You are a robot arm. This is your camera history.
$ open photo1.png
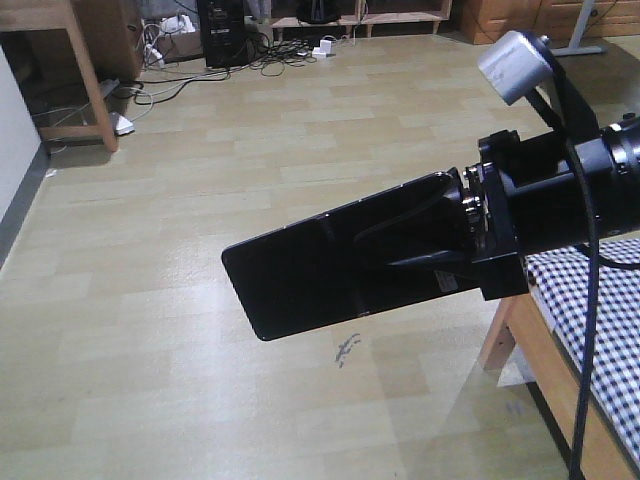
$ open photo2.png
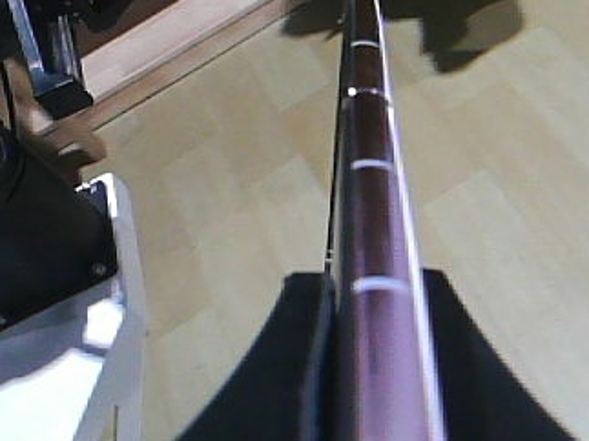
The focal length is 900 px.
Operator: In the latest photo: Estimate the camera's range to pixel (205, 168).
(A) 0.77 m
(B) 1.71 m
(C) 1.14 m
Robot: B
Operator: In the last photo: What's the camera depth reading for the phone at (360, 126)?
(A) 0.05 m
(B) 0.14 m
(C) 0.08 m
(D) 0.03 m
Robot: B
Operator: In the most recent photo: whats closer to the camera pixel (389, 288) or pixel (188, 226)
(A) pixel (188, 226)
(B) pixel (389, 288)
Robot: B
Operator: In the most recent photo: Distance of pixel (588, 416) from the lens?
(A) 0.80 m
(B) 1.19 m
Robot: B
